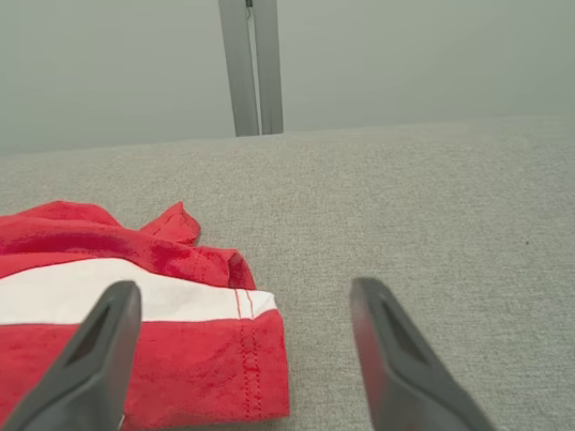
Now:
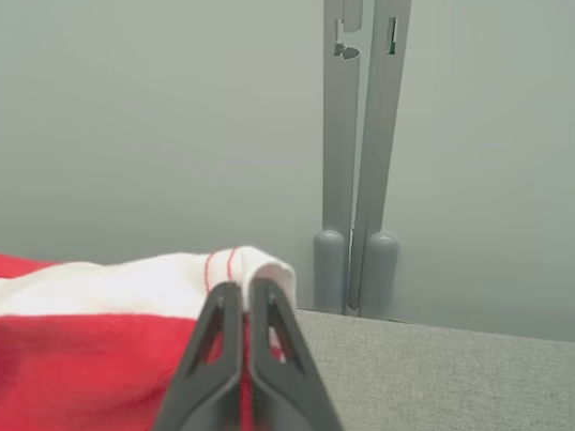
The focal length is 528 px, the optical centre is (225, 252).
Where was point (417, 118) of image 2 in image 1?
[292, 18]
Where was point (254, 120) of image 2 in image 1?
[167, 38]
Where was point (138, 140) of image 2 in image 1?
[71, 72]
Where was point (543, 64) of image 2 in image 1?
out of view
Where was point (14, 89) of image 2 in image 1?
out of view
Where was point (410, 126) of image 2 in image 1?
[289, 26]
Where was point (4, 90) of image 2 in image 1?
out of view
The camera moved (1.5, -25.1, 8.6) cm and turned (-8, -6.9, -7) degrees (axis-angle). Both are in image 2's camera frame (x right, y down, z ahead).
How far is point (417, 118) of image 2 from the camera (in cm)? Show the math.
Same point in image 1: (292, 18)
Lens distortion: small
Without the rotation = (292, 18) rotated by (8, 6.9, 7) degrees = (402, -69)
Disparity in y = -69 - 118 = -187 px
Pixels from centre = -69 - 252 = -321 px
Depth = (focal length * move down - pixels from centre * move ahead) / disparity = (528 * (-25.1) - (-321) * 8.6) / (-187) = (-13252.8 - (-2760.6)) / (-187) = -10492.2 / (-187) = 56.1 cm
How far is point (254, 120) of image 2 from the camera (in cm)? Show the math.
Same point in image 1: (167, 38)
Lens distortion: small
Without the rotation = (167, 38) rotated by (8, 6.9, 7) degrees = (262, -55)
Disparity in y = -55 - 120 = -175 px
Pixels from centre = -55 - 252 = -307 px
Depth = (focal length * move down - pixels from centre * move ahead) / disparity = (528 * (-25.1) - (-307) * 8.6) / (-175) = (-13252.8 - (-2640.2)) / (-175) = -10612.6 / (-175) = 60.6 cm
